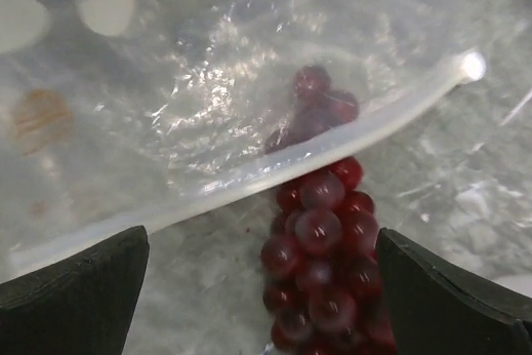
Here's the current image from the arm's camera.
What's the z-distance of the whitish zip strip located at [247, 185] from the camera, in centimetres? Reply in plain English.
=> The range from the camera to the whitish zip strip located at [247, 185] is 22.4cm.
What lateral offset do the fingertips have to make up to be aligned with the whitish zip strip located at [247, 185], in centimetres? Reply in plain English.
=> Measured sideways from the fingers, the position of the whitish zip strip located at [247, 185] is 1.0cm left.
